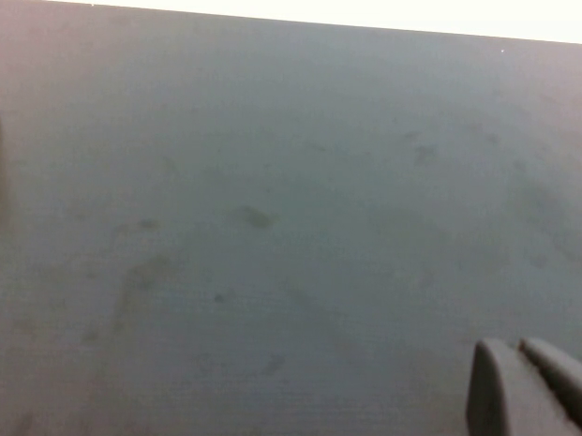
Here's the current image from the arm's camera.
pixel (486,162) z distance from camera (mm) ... 395
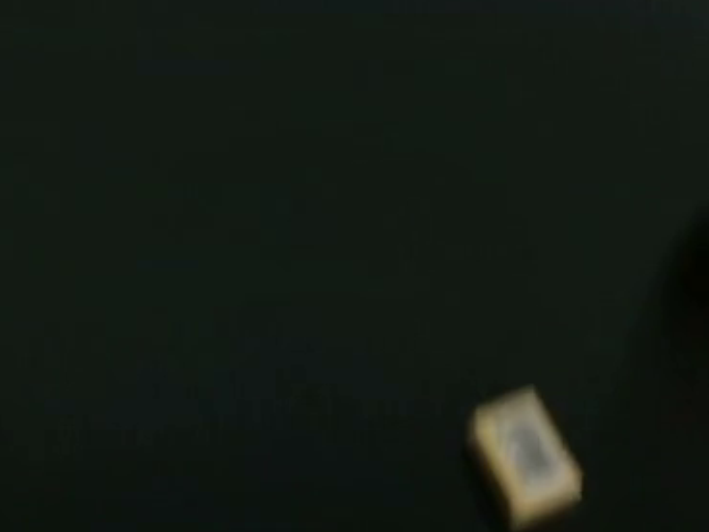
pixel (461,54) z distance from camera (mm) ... 468
